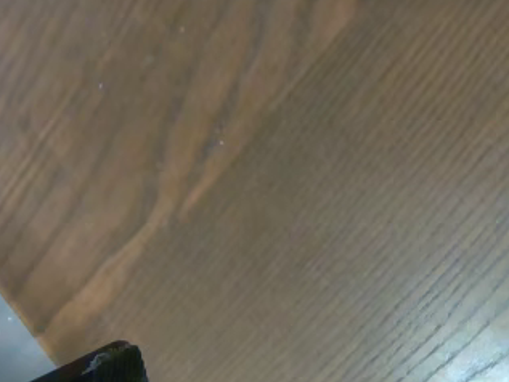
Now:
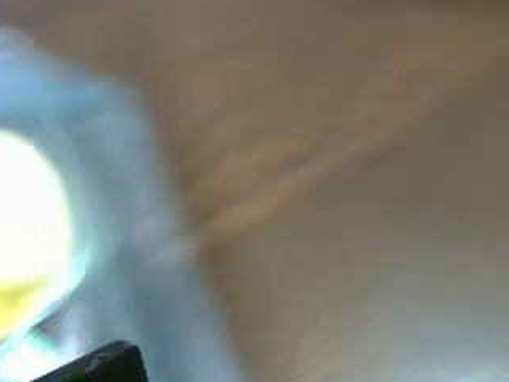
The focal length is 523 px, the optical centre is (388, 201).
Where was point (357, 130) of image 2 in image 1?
[167, 194]
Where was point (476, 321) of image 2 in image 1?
[346, 368]
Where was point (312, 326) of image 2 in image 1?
out of view
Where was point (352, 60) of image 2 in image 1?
[138, 117]
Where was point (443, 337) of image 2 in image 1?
out of view
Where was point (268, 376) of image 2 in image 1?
out of view
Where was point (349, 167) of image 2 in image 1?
[171, 235]
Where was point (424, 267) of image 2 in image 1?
[278, 323]
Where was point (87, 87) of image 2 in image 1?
out of view
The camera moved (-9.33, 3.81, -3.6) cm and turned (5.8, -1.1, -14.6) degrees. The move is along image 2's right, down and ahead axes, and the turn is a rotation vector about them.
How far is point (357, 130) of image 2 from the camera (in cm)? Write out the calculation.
Same point in image 1: (167, 194)
Lens distortion: small
Corrected for the turn = (167, 194) rotated by (-5.8, 1.1, 14.6) degrees = (181, 192)
Disparity in x = 181 - 357 = -176 px
Pixels from centre = 181 - 388 = -207 px
Depth = (focal length · move right - pixels from centre · move ahead) / disparity = (523 · (-9.33) - (-207) · (-3.6)) / (-176) = (-4879.59 - 745.2) / (-176) = -5624.79 / (-176) = 32.0 cm
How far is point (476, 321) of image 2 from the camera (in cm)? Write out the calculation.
Same point in image 1: (346, 368)
Lens distortion: small
Corrected for the turn = (346, 368) rotated by (-5.8, 1.1, 14.6) degrees = (306, 412)
Disparity in x = 306 - 476 = -170 px
Pixels from centre = 306 - 388 = -82 px
Depth = (focal length · move right - pixels from centre · move ahead) / disparity = (523 · (-9.33) - (-82) · (-3.6)) / (-170) = (-4879.59 - 295.2) / (-170) = -5174.79 / (-170) = 30.4 cm
